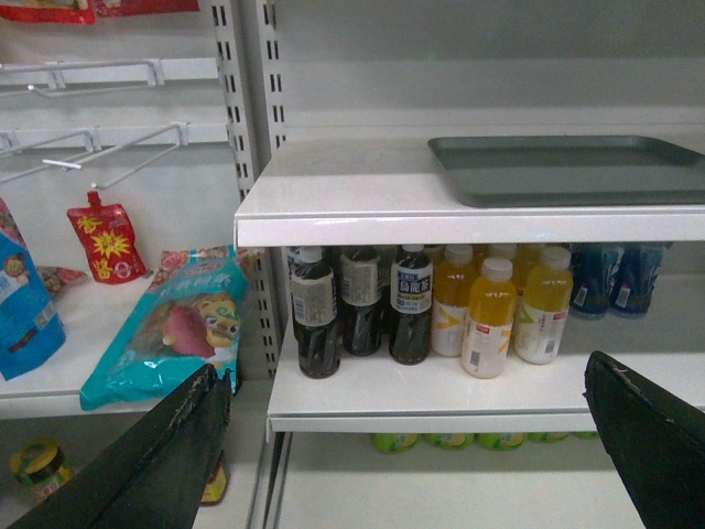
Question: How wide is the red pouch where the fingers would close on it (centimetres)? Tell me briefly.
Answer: Close to 9.3 centimeters.

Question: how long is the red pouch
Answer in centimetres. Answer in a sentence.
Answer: I'd put the red pouch at 17.5 centimeters.

